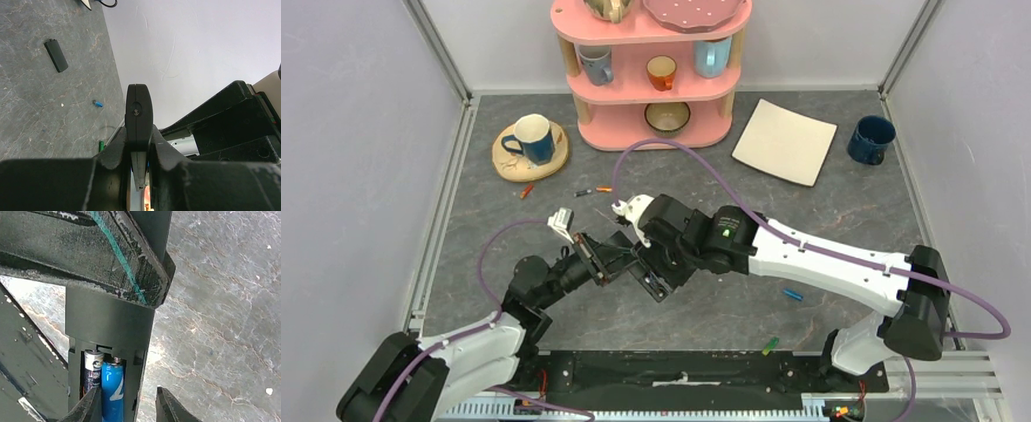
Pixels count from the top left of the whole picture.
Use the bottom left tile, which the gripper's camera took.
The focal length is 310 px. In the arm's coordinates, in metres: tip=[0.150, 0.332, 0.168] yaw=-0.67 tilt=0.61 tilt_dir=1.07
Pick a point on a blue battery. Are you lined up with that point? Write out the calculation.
Blue battery: at (111, 405)
Where the gripper would land if it went straight down: (128, 393)
Gap right in the image ~ -0.007 m
Gap up in the image ~ -0.003 m
Image right, in the arm's axes = (cos(yaw), sin(yaw)) = (cos(-0.67), sin(-0.67)) = (0.784, -0.621)
Image up, in the arm's axes = (-sin(yaw), cos(yaw)) = (0.621, 0.784)
Move = gap right * image right + gap up * image up = -0.007 * (0.784, -0.621) + (-0.003) * (0.621, 0.784) = (-0.007, 0.002) m
Goal = tip + move = (0.150, 0.332) + (-0.007, 0.002) = (0.143, 0.334) m
Distance to move = sqrt((-0.007)**2 + 0.002**2) = 0.007 m
Lined up (within 0.02 m)? 0.007 < 0.02, so yes
